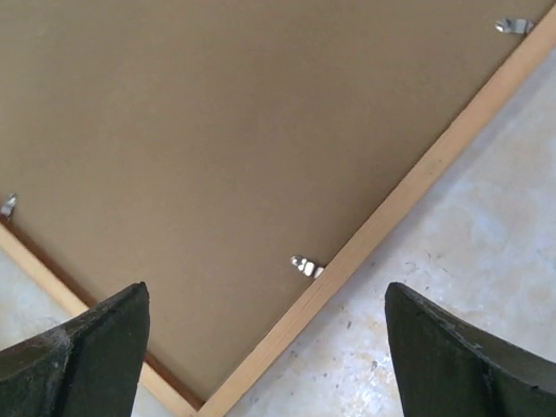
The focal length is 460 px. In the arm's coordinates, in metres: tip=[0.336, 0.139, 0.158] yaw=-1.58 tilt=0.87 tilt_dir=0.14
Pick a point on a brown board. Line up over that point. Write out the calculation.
Brown board: at (202, 113)
Where the gripper would land: (309, 258)
Gap right in the image: about -0.068 m
Gap up in the image: about 0.091 m
Image right, in the arm's axes = (cos(yaw), sin(yaw)) = (cos(-1.58), sin(-1.58)) = (-0.009, -1.000)
Image up, in the arm's axes = (-sin(yaw), cos(yaw)) = (1.000, -0.009)
Move = gap right * image right + gap up * image up = -0.068 * (-0.009, -1.000) + 0.091 * (1.000, -0.009) = (0.092, 0.067) m
Target = tip + move = (0.336, 0.139) + (0.092, 0.067) = (0.428, 0.206) m
Length of the move = sqrt(0.092^2 + 0.067^2) = 0.114 m
Already lined up (within 0.02 m)? 0.114 >= 0.02, so no
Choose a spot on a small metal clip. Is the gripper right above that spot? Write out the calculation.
Small metal clip: at (509, 26)
Where the gripper would land: (309, 258)
Gap right in the image: about 0.113 m
Gap up in the image: about 0.133 m
Image right, in the arm's axes = (cos(yaw), sin(yaw)) = (cos(-1.58), sin(-1.58)) = (-0.009, -1.000)
Image up, in the arm's axes = (-sin(yaw), cos(yaw)) = (1.000, -0.009)
Move = gap right * image right + gap up * image up = 0.113 * (-0.009, -1.000) + 0.133 * (1.000, -0.009) = (0.132, -0.114) m
Target = tip + move = (0.336, 0.139) + (0.132, -0.114) = (0.468, 0.025) m
Length of the move = sqrt(0.132^2 + (-0.114)^2) = 0.174 m
Lined up (within 0.02 m)? 0.174 >= 0.02, so no
